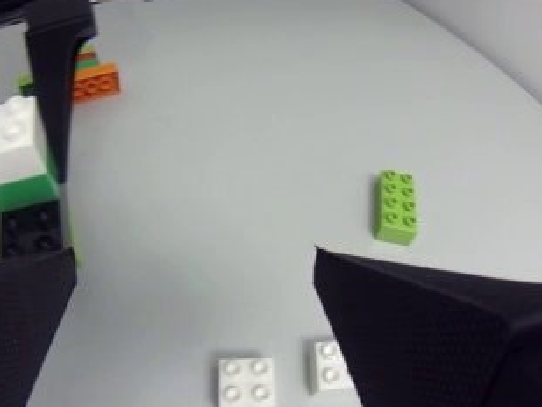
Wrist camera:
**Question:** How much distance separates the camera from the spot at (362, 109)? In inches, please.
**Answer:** 17.0

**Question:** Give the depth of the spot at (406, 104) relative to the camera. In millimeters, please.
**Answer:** 453

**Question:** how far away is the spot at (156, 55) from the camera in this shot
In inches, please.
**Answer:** 18.3

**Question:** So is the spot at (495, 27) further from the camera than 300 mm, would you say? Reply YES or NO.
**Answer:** YES

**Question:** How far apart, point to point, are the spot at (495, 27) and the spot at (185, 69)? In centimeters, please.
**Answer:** 52.9

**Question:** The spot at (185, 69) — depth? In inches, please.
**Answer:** 17.6

